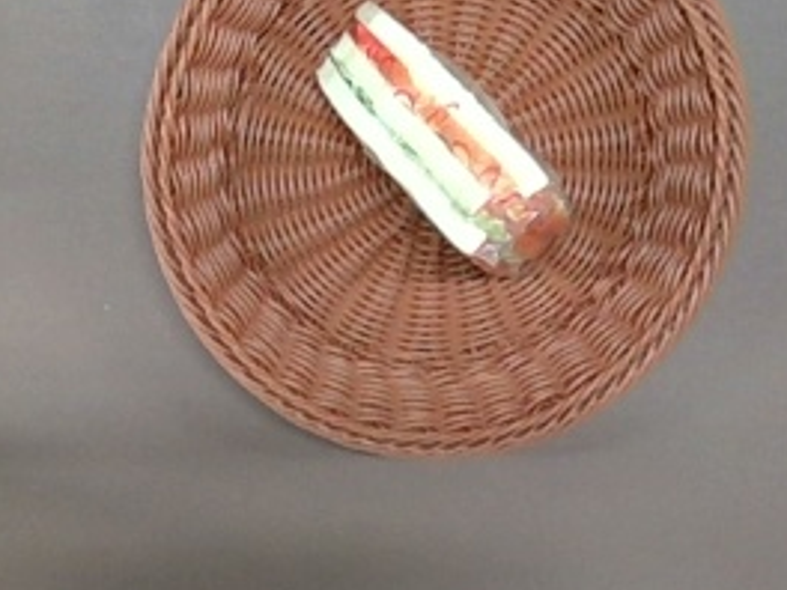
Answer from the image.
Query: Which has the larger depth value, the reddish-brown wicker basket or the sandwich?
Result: The reddish-brown wicker basket
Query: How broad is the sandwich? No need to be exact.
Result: About 2 inches
